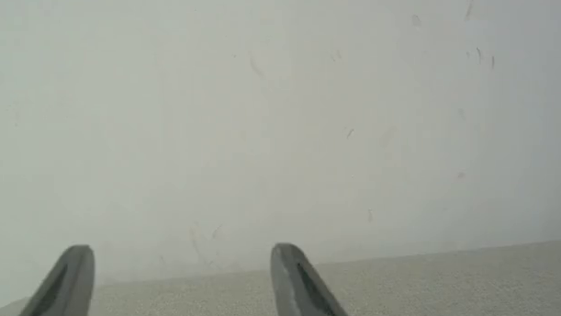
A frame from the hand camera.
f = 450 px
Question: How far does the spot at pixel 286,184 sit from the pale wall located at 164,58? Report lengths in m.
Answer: approx 0.235 m

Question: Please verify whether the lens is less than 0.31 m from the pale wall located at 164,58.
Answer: No.

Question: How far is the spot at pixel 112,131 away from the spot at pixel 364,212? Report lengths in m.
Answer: I'd say 0.365 m.

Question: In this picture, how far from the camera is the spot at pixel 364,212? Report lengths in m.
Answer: The camera is 0.653 m from the spot at pixel 364,212.

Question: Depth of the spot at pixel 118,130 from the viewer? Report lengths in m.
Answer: It's 0.584 m away.

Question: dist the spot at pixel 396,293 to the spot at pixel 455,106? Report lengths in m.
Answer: Approximately 0.284 m.

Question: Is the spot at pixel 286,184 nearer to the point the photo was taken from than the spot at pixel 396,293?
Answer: No.

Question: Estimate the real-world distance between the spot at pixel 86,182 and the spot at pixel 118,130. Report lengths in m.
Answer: It comes to 0.091 m.

